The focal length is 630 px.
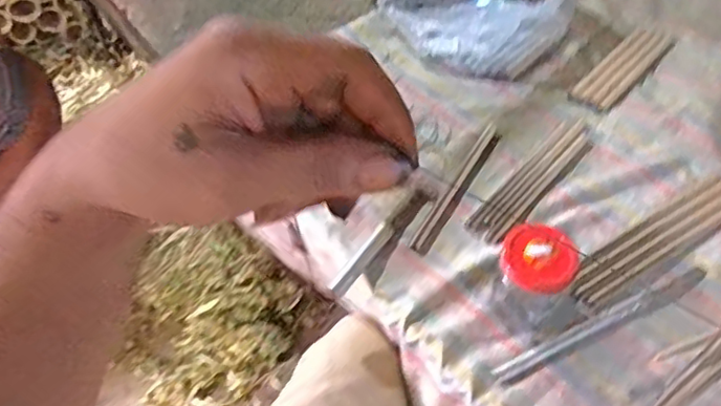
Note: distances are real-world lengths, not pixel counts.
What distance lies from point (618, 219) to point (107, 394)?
2.955ft

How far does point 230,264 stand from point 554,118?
65.3cm

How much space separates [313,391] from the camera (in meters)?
0.62

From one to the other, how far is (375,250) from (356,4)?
0.42 m

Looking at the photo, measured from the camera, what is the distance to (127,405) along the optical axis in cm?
111.9

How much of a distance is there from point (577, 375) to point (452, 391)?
0.370 feet

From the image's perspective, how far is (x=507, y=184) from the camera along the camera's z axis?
68.8 centimetres

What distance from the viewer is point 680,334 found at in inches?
22.65

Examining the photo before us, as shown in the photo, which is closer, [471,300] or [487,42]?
[471,300]

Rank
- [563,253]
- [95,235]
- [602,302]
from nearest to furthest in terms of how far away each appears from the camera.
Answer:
1. [95,235]
2. [563,253]
3. [602,302]

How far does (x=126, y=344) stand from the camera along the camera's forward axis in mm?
1183

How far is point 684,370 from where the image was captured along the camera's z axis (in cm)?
55.6

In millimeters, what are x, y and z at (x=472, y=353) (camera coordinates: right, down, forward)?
(103, 137, 584)

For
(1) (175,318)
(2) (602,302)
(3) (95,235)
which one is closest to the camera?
(3) (95,235)

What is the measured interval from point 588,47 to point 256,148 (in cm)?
68.7

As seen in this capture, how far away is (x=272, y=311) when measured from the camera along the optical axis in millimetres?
1155

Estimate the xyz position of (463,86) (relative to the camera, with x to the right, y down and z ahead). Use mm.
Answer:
(131, -148, 790)

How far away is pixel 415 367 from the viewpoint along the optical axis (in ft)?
2.01

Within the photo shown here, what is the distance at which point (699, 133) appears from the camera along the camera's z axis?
695 mm

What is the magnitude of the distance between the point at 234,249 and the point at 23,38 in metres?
0.85

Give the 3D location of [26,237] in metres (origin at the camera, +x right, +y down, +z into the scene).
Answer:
(-0.140, 0.014, 0.276)

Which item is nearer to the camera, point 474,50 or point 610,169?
point 610,169

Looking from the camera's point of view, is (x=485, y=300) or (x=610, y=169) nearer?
(x=485, y=300)
